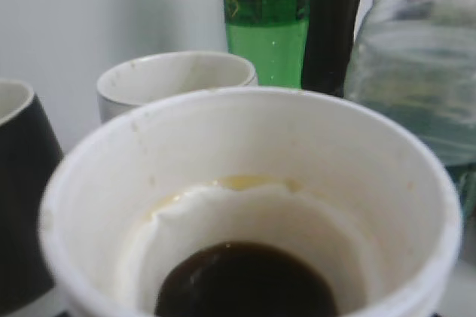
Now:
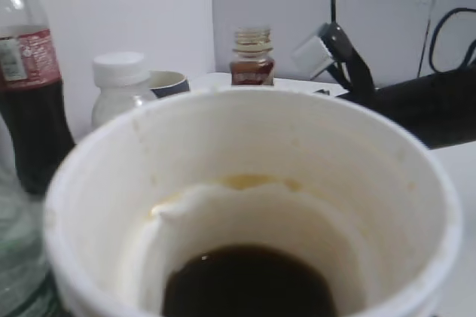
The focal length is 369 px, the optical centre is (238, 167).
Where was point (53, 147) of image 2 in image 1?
[339, 52]
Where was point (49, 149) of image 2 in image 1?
[335, 54]
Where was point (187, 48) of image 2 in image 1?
out of view
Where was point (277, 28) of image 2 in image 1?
out of view
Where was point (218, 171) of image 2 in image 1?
moved
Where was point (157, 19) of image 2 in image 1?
out of view
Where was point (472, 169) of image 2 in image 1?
out of view
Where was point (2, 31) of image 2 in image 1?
out of view
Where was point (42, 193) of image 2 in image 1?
hidden
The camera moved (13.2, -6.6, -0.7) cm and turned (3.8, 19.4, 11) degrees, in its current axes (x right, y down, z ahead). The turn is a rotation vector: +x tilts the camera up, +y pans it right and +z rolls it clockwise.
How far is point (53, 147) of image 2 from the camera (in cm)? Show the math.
Match in image 1: (339, 52)
Lens distortion: small
Corrected for the turn = (339, 52) rotated by (-3.8, -19.4, -11) degrees = (191, 76)
Parallax in x = 191 - 53 = 138 px
Pixels from centre = 191 - 238 = -47 px
Depth = (focal length * move right - pixels from centre * move ahead) / parallax = (369 * 13.2 - (-47) * (-0.7)) / 138 = (4870.8 - 32.9) / 138 = 4837.9 / 138 = 35.1 cm
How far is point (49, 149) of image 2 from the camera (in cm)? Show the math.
Match in image 1: (335, 54)
Lens distortion: small
Corrected for the turn = (335, 54) rotated by (-3.8, -19.4, -11) degrees = (188, 78)
Parallax in x = 188 - 49 = 139 px
Pixels from centre = 188 - 238 = -50 px
Depth = (focal length * move right - pixels from centre * move ahead) / parallax = (369 * 13.2 - (-50) * (-0.7)) / 139 = (4870.8 - 35) / 139 = 4835.8 / 139 = 34.8 cm
